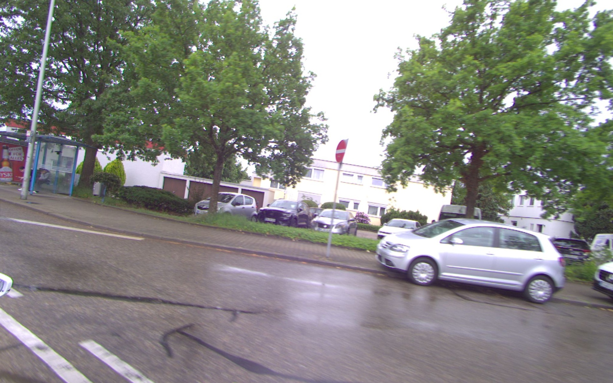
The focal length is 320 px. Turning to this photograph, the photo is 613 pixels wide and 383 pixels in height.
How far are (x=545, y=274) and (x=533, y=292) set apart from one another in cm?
55

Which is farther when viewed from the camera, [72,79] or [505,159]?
[72,79]

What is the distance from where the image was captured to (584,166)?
1079 centimetres

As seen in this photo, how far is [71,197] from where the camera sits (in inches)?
548

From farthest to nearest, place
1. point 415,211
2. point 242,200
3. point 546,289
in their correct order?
point 415,211, point 242,200, point 546,289

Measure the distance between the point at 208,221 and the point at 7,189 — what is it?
1002cm

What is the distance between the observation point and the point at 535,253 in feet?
22.9

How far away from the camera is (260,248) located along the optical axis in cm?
811

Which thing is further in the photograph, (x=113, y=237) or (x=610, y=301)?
(x=610, y=301)

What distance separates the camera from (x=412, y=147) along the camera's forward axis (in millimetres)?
10379

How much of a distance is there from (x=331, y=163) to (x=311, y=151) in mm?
19245

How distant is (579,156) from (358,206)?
22.9 metres

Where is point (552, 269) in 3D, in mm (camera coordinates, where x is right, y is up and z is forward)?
(5359, -1457, 6914)

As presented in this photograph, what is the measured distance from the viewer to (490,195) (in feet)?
110

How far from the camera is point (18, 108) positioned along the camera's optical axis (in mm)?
15603

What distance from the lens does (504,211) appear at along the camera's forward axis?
38148 millimetres

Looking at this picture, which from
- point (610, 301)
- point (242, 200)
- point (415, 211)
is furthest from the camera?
point (415, 211)

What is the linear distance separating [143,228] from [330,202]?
22.6 m

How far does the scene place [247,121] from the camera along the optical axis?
27.6 ft

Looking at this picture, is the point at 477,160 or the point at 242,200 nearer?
the point at 477,160

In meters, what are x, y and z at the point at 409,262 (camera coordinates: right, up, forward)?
(2.26, -1.33, 7.04)

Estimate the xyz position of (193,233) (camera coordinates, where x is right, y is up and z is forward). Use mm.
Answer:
(-3257, -922, 8991)

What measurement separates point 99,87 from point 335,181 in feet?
71.4
